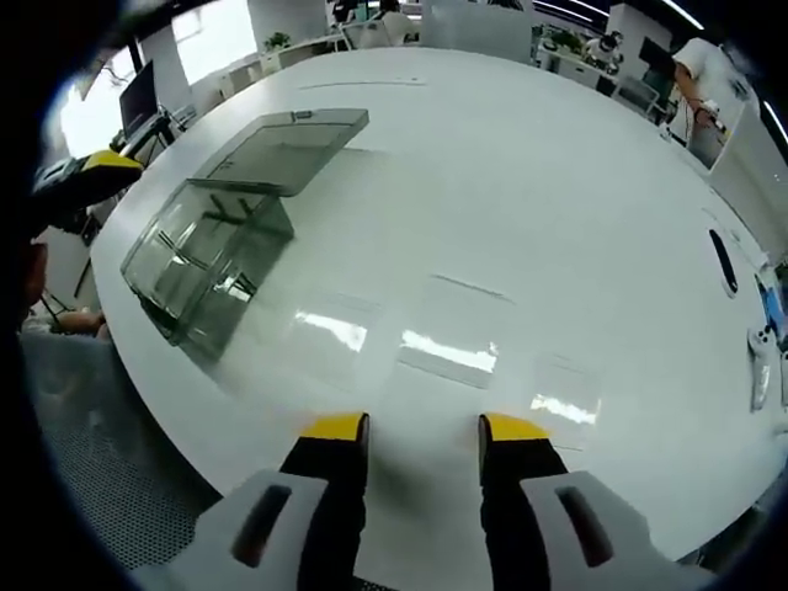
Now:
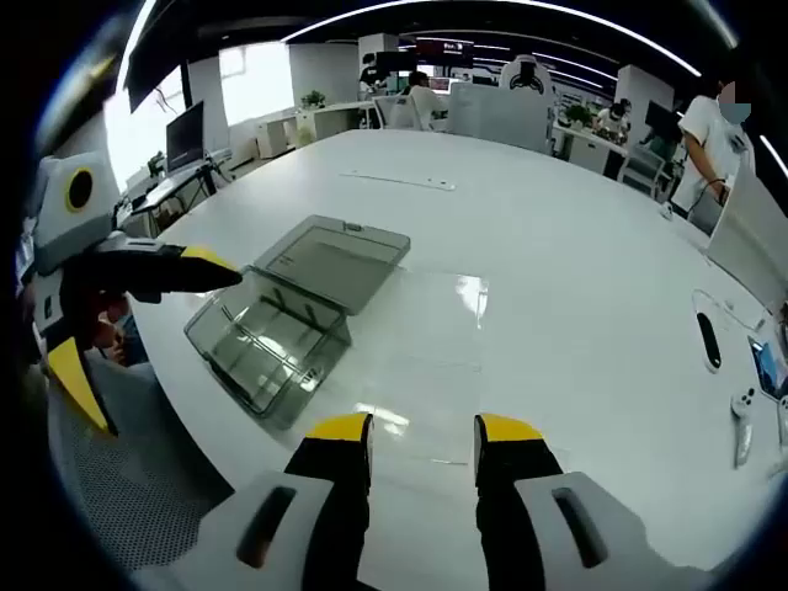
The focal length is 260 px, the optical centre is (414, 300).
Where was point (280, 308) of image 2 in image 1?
[221, 218]
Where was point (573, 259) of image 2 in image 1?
[570, 146]
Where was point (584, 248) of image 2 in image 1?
[581, 139]
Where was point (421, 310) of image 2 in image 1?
[386, 188]
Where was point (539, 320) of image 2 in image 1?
[540, 198]
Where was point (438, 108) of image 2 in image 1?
[412, 31]
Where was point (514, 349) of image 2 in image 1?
[511, 226]
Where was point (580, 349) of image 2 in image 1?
[595, 234]
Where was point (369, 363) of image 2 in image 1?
[317, 255]
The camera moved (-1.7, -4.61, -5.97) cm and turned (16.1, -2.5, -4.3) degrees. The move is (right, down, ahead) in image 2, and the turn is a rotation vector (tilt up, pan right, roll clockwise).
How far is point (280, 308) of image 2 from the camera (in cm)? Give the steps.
Same point in image 1: (221, 218)
Lens distortion: too large to triangulate
Depth ≈ 27.9 cm
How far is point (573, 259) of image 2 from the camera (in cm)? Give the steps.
Same point in image 1: (570, 146)
Lens distortion: too large to triangulate
Depth ≈ 34.3 cm
